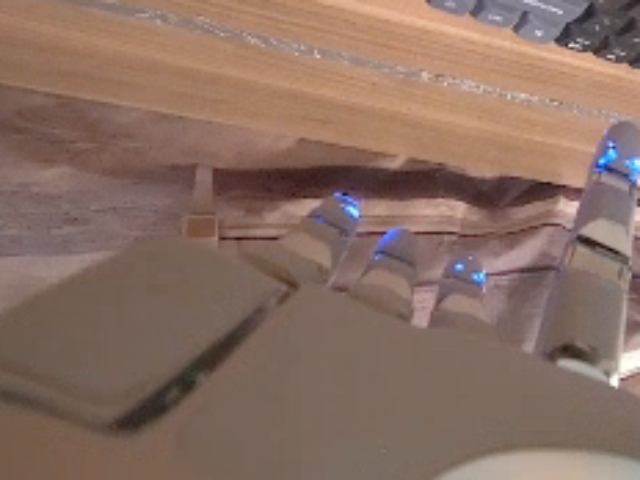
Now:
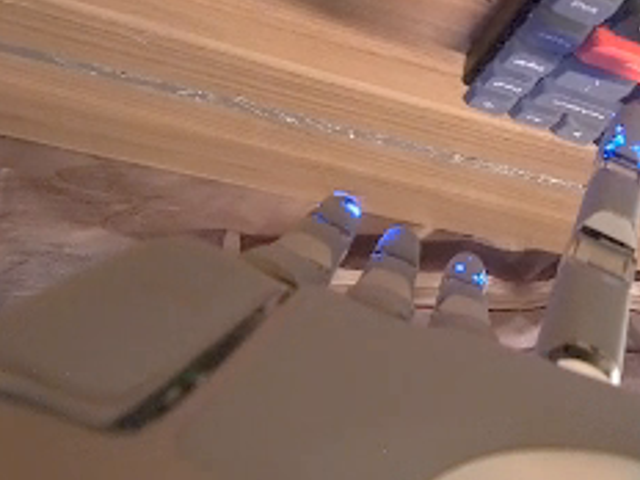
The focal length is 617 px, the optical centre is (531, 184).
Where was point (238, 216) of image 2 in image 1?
[208, 151]
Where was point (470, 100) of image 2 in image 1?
[431, 1]
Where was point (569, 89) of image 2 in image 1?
out of view
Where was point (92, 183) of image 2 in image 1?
[55, 122]
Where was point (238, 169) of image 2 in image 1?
[205, 102]
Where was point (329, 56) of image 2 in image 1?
out of view
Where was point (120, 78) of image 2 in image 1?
[75, 2]
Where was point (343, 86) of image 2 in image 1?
[305, 0]
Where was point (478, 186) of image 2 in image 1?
[448, 107]
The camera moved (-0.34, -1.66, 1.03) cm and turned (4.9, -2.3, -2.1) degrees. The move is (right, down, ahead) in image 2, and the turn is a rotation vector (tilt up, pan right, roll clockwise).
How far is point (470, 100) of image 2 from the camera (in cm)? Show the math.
Same point in image 1: (431, 1)
Lens distortion: small, but non-square pixels can throw off triangulation
Depth by eye ≈ 22.9 cm
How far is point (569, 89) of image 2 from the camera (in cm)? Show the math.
Same point in image 1: out of view, so can't triangulate
Depth by eye ≈ 20.8 cm
